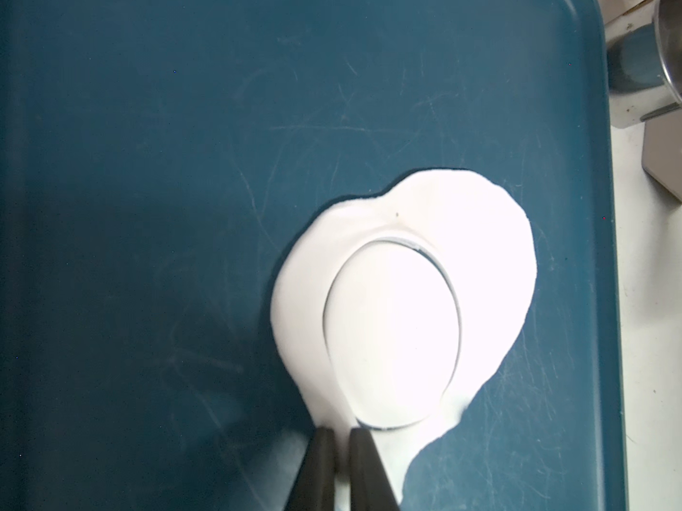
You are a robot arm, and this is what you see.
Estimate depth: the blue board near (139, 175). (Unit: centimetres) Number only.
9.3
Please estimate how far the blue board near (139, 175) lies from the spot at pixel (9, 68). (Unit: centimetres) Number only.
3.5
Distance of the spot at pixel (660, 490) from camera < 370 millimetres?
yes
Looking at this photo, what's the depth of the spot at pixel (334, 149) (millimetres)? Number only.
119
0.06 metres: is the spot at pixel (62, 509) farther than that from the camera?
yes
